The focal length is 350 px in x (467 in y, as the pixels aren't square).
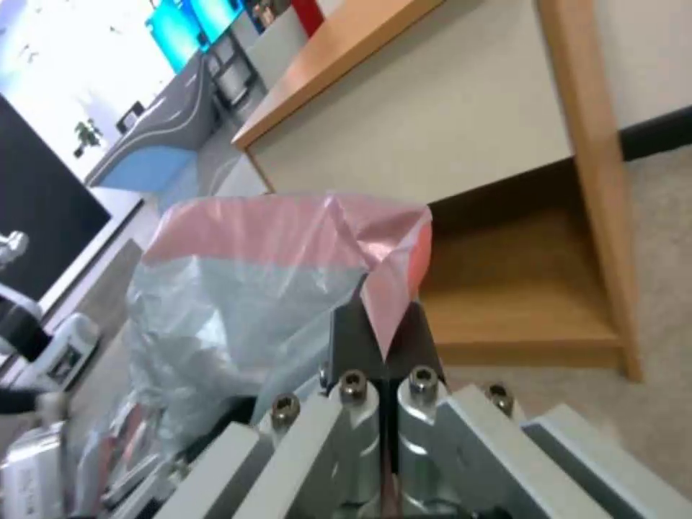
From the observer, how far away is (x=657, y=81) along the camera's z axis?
555 mm

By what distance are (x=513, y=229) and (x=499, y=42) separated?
376mm

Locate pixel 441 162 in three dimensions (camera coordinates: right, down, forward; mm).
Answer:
(107, -84, 394)

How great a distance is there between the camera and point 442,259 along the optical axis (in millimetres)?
686

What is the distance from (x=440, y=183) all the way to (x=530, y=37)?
0.498 feet

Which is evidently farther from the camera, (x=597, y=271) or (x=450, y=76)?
(x=597, y=271)

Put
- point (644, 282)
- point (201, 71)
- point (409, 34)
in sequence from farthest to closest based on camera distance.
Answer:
point (201, 71), point (644, 282), point (409, 34)

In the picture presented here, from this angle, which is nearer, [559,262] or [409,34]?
[409,34]

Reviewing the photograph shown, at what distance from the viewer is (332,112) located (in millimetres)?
409

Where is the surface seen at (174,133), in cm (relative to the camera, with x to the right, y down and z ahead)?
(-245.3, -137.7, 499.2)

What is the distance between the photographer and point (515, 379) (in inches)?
21.27

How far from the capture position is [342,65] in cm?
34.5

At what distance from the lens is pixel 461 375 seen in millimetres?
597

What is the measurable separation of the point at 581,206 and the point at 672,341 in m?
0.185

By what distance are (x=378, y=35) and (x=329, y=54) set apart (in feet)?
0.298

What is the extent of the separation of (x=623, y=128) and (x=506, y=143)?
0.433 metres

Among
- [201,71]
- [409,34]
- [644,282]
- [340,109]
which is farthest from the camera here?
[201,71]

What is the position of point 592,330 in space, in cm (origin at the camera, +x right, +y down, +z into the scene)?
(32.0, 6.7, 45.1)

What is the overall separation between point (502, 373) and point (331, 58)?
440mm

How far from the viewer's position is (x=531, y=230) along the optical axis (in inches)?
23.35

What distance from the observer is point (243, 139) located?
465 millimetres

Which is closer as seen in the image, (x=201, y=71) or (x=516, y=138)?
(x=516, y=138)

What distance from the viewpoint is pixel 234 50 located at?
572.0 cm
